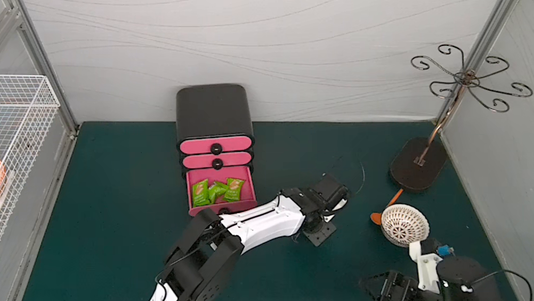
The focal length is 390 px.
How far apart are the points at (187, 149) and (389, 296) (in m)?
0.568
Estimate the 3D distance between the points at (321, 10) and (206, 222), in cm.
65.7
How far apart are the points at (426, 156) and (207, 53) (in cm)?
68.7
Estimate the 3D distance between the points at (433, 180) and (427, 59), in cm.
34.1
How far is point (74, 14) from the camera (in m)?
0.983
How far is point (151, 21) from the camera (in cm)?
100.4
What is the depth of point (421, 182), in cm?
108.4
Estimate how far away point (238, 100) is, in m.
1.097
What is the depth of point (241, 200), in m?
1.043
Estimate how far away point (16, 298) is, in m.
0.936
